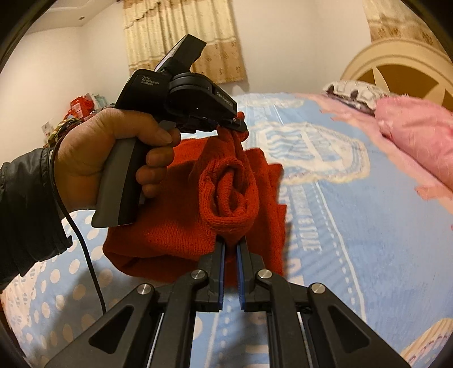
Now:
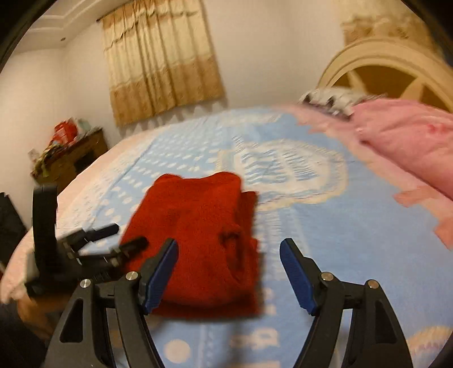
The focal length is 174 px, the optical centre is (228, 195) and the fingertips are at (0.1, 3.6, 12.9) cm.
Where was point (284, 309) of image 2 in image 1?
[311, 279]
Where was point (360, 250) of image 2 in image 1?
[383, 231]
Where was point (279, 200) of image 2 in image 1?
[305, 176]
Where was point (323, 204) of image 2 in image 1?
[348, 184]
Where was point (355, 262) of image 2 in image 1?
[378, 242]
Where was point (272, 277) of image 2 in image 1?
[299, 247]
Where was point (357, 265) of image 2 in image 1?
[381, 245]
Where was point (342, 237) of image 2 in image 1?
[366, 217]
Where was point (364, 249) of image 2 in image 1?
[386, 231]
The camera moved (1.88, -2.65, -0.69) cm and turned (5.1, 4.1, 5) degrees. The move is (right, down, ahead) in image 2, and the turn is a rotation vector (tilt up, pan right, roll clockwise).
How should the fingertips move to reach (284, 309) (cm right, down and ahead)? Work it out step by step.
In image 1: (311, 279)
Lens distortion: too large to triangulate
Depth by eye ≈ 13.1 cm
Right of the camera ≈ 5.3 cm
Down from the camera ≈ 10.7 cm
From the fingertips = (right, down, depth) - fingertips = (5.3, 10.7, 13.1) - (0.1, 3.6, 12.9) = (5.2, 7.1, 0.2) cm
Would the fingertips close on that exact spot? no
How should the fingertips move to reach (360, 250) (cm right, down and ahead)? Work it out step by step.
In image 1: (383, 231)
Lens distortion: too large to triangulate
Depth by eye ≈ 15.6 cm
Right of the camera ≈ 15.8 cm
Down from the camera ≈ 6.6 cm
From the fingertips = (right, down, depth) - fingertips = (15.8, 6.6, 15.6) - (0.1, 3.6, 12.9) = (15.7, 3.0, 2.7) cm
Would the fingertips close on that exact spot? no
